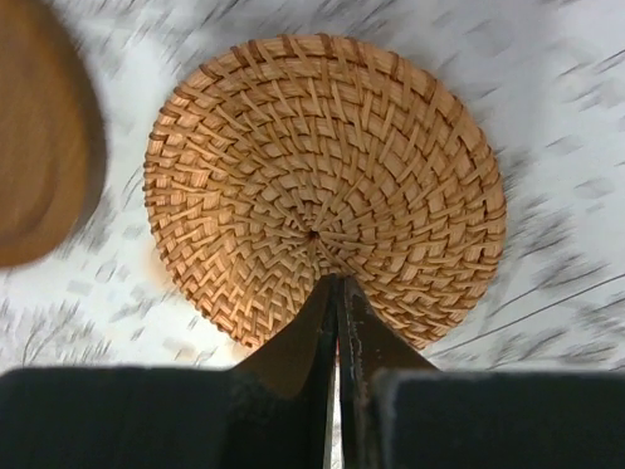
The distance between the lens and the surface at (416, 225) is 0.135 meters.
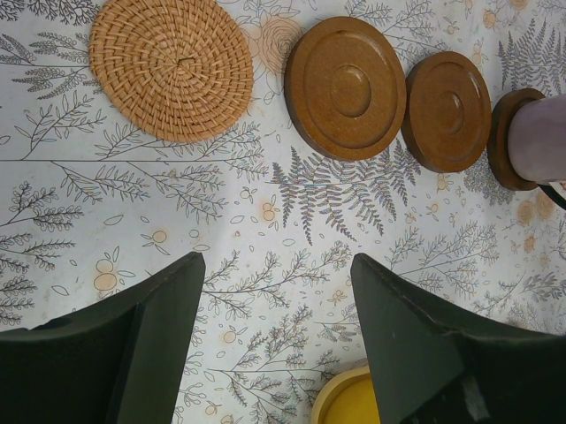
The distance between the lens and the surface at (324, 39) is 0.252 meters.
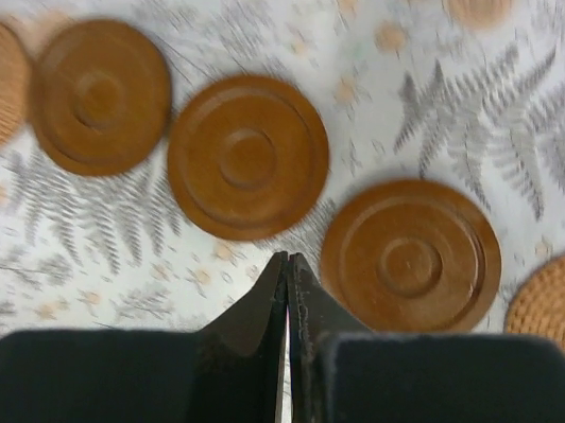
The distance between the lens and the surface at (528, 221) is 0.249 meters.
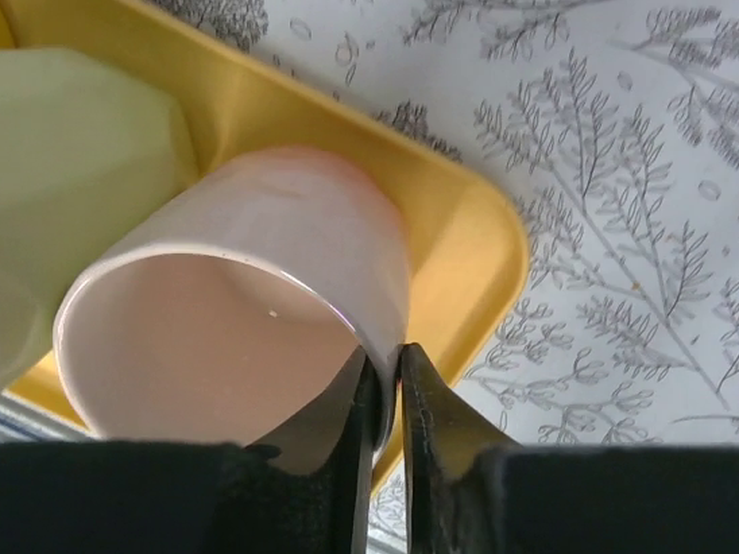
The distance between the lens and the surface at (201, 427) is 0.169 meters.
